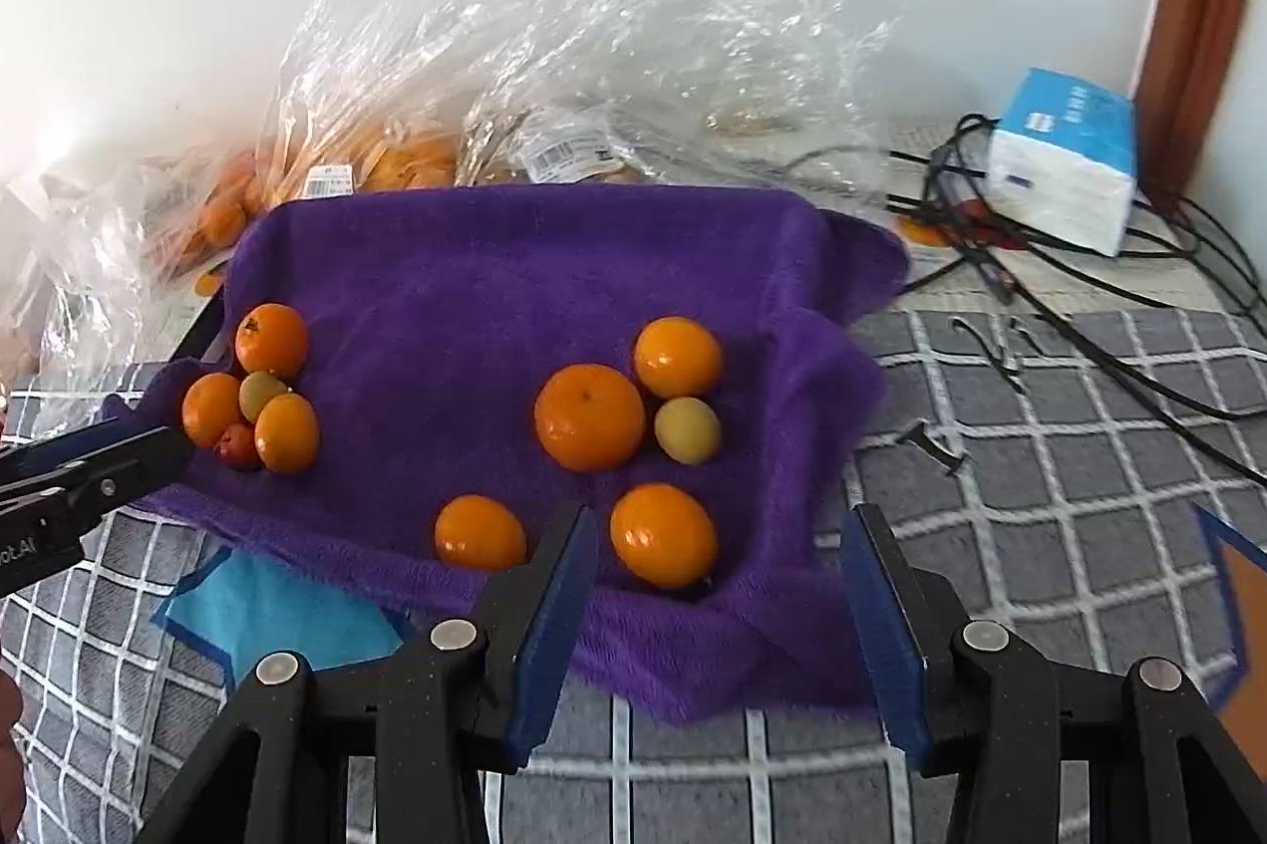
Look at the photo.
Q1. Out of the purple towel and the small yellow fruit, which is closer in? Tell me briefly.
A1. The small yellow fruit.

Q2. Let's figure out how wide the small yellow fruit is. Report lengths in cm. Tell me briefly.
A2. The small yellow fruit: about 2.4 cm.

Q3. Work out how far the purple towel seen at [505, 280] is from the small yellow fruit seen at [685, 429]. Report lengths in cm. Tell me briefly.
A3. Looks like 14.5 cm.

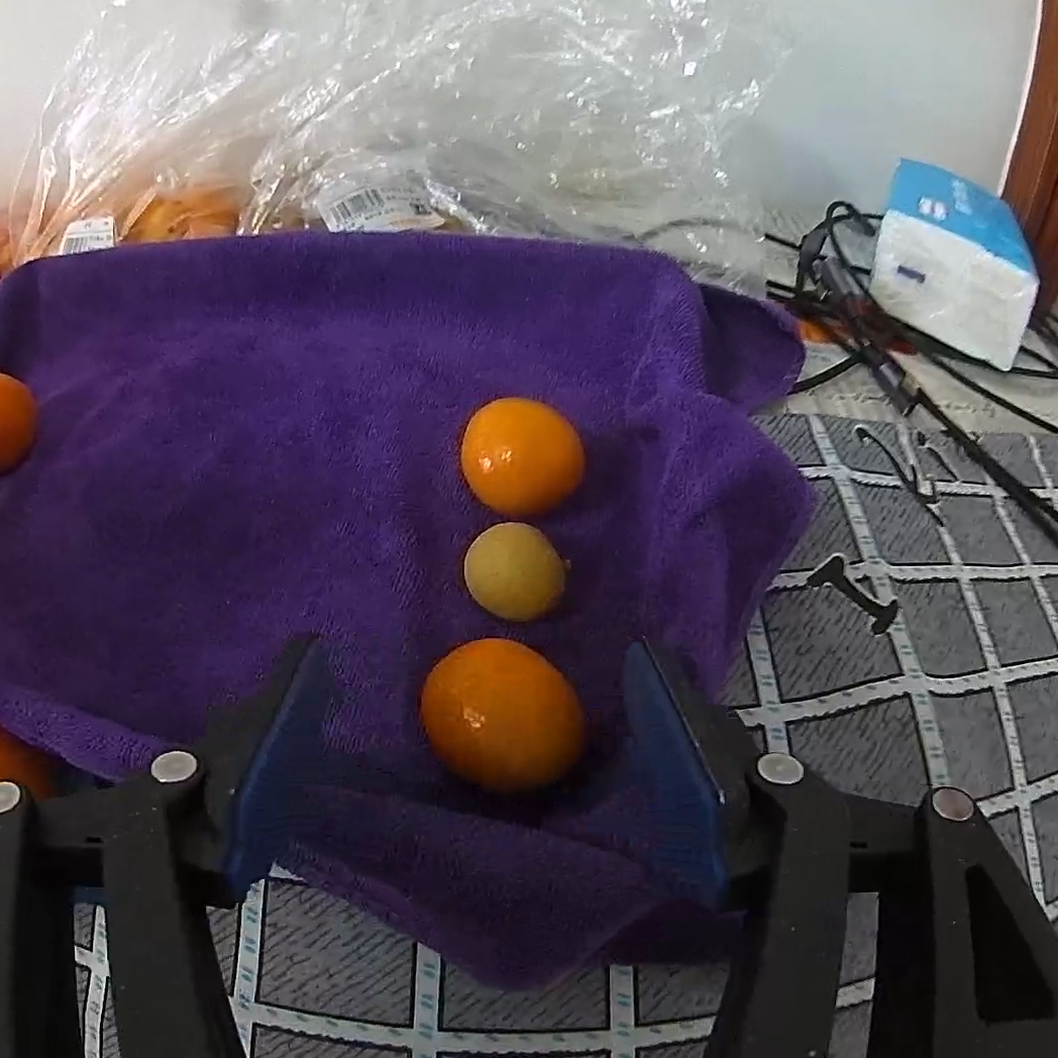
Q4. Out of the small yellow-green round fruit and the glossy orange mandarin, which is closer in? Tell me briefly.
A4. The glossy orange mandarin.

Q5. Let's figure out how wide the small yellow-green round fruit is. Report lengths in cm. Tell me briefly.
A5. The small yellow-green round fruit: about 2.6 cm.

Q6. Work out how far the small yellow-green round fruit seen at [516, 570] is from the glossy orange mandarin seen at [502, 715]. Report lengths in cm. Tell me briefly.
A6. Looks like 4.0 cm.

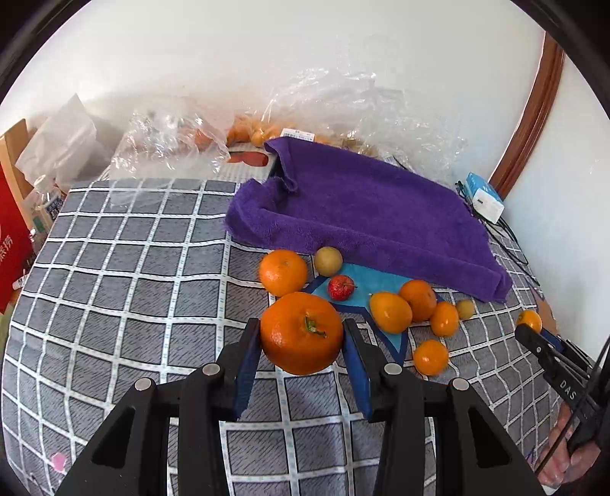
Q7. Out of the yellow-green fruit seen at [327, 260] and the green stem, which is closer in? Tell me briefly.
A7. The green stem.

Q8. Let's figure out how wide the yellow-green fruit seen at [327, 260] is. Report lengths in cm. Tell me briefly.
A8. The yellow-green fruit seen at [327, 260]: about 2.7 cm.

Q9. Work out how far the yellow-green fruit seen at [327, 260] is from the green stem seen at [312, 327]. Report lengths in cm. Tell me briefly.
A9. Looks like 11.0 cm.

